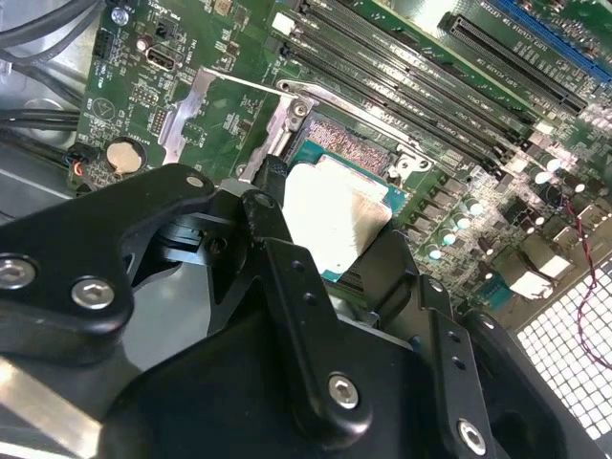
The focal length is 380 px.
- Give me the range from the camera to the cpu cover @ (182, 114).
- 16.5 cm
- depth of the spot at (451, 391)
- 7.5 cm
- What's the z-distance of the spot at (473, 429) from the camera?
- 6.9 cm
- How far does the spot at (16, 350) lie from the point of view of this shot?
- 5.4 cm
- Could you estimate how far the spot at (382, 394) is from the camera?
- 7.4 cm
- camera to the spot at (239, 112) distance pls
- 21.3 cm
